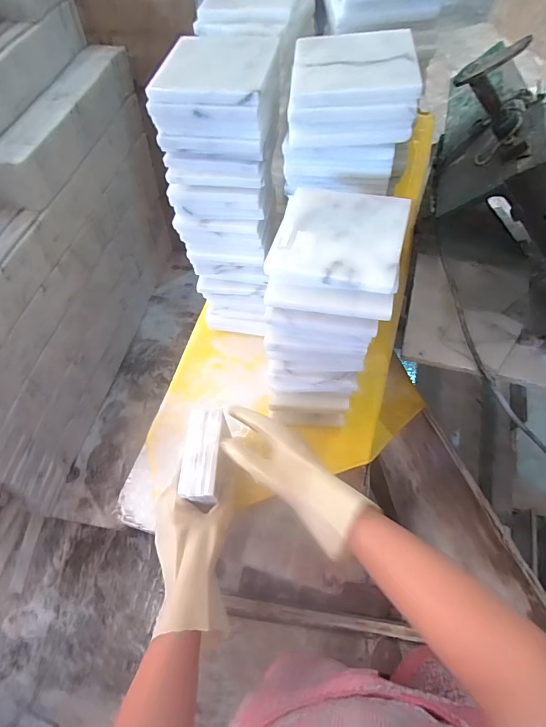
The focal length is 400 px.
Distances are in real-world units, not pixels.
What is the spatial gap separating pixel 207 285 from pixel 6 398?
1.930ft

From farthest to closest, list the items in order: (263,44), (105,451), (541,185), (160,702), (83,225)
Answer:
(105,451) → (83,225) → (541,185) → (263,44) → (160,702)

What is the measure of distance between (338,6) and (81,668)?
1501mm

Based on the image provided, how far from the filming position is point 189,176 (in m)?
0.42

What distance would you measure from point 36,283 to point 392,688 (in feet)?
3.21

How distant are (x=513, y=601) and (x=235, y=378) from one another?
1.923 ft

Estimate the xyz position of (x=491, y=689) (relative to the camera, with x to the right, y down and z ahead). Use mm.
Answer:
(149, 223, 275)

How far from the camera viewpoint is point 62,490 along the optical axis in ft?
3.57

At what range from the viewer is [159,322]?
1.36 m

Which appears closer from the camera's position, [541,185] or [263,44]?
[263,44]

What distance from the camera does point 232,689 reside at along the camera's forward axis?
3.473 feet

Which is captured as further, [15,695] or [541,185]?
[15,695]

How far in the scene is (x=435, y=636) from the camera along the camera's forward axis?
1.026ft

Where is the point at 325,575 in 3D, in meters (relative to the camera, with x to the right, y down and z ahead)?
(0.062, 0.248, 0.473)

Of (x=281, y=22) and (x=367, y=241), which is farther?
(x=281, y=22)

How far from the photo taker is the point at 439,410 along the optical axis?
149.2 cm

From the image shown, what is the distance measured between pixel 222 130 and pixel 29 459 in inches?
35.77

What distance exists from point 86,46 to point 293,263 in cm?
120.8

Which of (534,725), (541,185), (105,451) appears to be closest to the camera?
(534,725)

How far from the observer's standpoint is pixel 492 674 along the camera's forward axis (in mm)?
278

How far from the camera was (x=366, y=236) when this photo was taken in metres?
0.32

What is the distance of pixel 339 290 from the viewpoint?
1.006 feet

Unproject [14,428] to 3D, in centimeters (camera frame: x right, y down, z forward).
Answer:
(-57.6, 14.4, 90.0)
